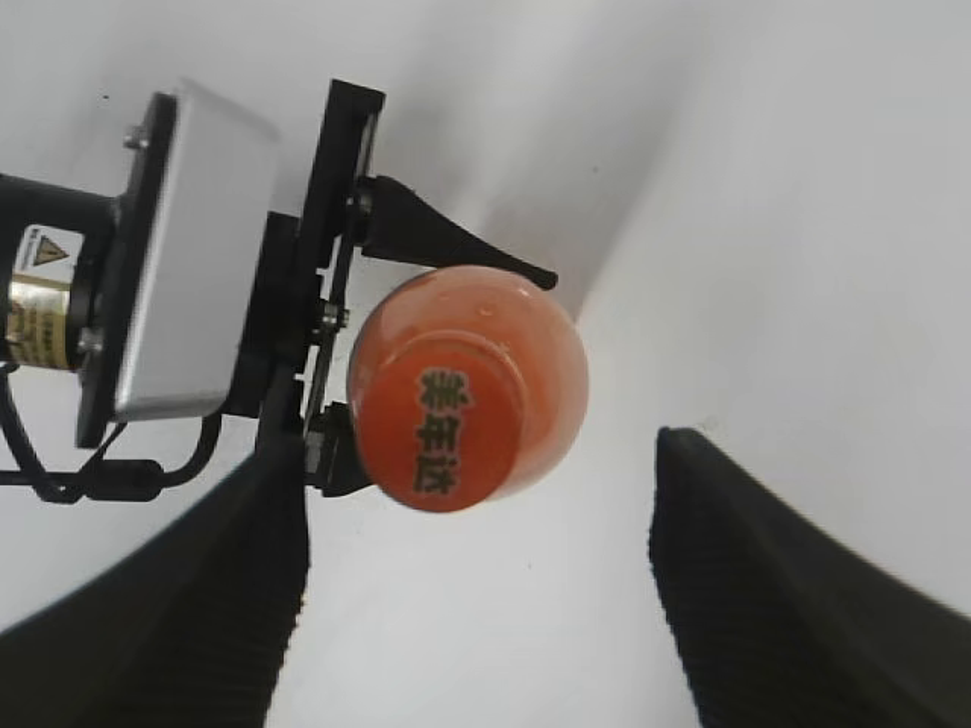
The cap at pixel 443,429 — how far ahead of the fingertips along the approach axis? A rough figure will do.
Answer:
Roughly 0.02 meters.
